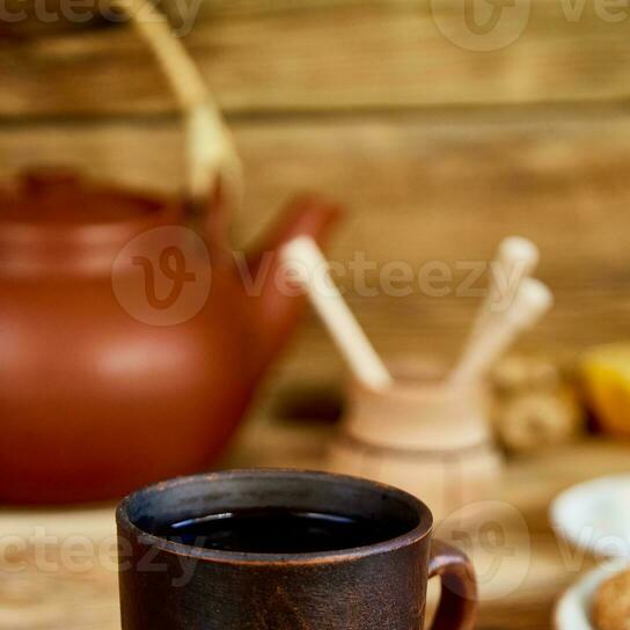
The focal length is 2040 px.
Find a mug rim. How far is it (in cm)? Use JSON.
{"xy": [276, 556], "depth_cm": 52.1}
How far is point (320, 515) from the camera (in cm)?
57.0
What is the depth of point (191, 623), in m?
0.528
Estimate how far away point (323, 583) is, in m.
0.522
